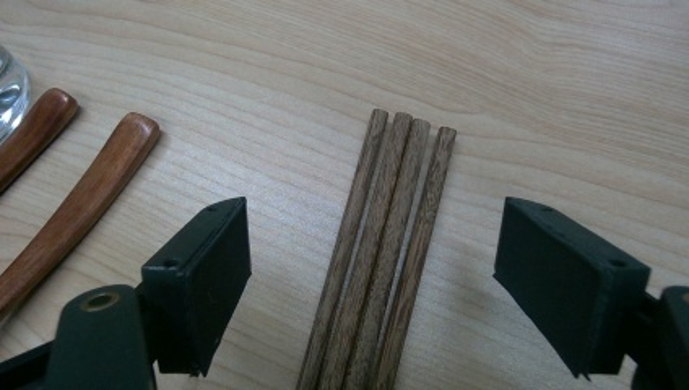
Depth-wise, of pixel 577,127 and pixel 535,281, the nearer is pixel 535,281.
In this image, the depth of pixel 623,33 is roughly 15.3 centimetres.
Taking depth into account, pixel 517,67 and pixel 577,127 are 3.5 centimetres apart.
Of pixel 517,67 and pixel 59,234, nearest the camera position is pixel 59,234.
